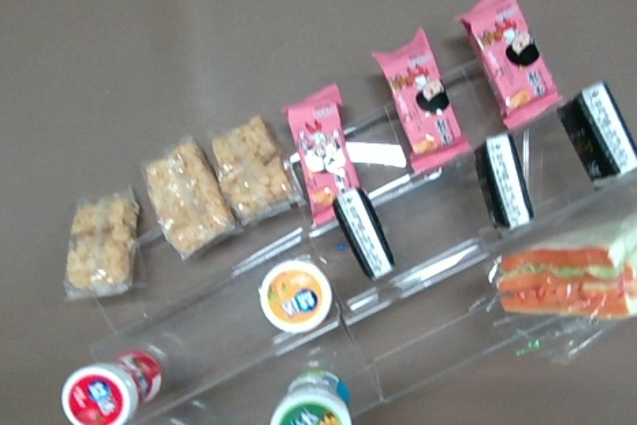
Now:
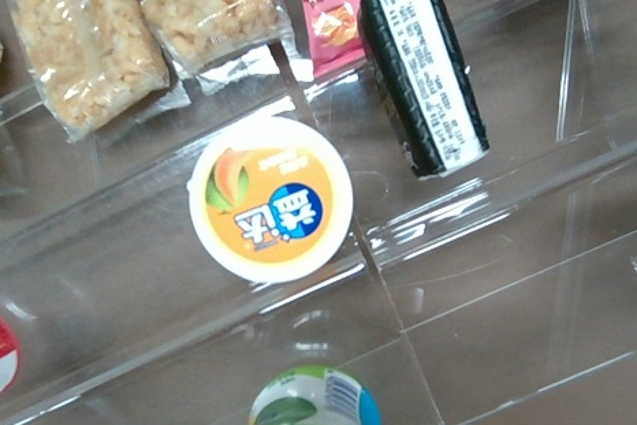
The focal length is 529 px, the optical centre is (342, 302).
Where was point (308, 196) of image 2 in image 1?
[311, 294]
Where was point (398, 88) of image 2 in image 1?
[351, 240]
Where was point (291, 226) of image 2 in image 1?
[304, 307]
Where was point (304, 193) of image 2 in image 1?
[309, 292]
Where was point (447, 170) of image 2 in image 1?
[375, 276]
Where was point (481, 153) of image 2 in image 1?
[391, 268]
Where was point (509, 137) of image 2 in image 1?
[431, 241]
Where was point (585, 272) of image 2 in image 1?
[485, 318]
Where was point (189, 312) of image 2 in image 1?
[245, 353]
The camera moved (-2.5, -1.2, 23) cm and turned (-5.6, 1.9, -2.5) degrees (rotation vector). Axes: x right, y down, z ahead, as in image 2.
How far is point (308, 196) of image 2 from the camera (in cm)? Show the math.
Same point in image 1: (311, 294)
Lens distortion: small
Corrected for the turn = (311, 294) rotated by (5.6, -1.9, 2.5) degrees = (295, 240)
Disparity in y = 240 - 196 = 44 px
Pixels from centre = 240 - 302 = -62 px
Depth = (focal length × move down - pixels from centre × move ahead) / disparity = (529 × (-1.2) - (-62) × 23) / 44 = (-634.8 - (-1426)) / 44 = 791.2 / 44 = 18.0 cm
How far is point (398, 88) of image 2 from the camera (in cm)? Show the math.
Same point in image 1: (351, 240)
Lens distortion: small
Corrected for the turn = (351, 240) rotated by (5.6, -1.9, 2.5) degrees = (337, 187)
Disparity in y = 187 - 88 = 99 px
Pixels from centre = 187 - 302 = -115 px
Depth = (focal length × move down - pixels from centre × move ahead) / disparity = (529 × (-1.2) - (-115) × 23) / 99 = (-634.8 - (-2645)) / 99 = 2010.2 / 99 = 20.3 cm
